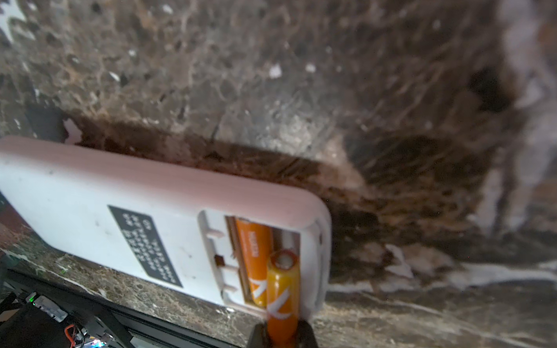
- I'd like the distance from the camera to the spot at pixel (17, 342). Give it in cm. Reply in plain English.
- The distance between the lens and the spot at pixel (17, 342) is 24.2 cm.
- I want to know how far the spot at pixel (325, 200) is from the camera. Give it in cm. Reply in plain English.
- From where the picture was taken, the spot at pixel (325, 200) is about 7.5 cm away.
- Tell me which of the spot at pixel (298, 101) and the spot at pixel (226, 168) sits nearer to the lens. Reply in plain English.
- Looking at the spot at pixel (298, 101) and the spot at pixel (226, 168), what sits nearer the lens is the spot at pixel (298, 101).
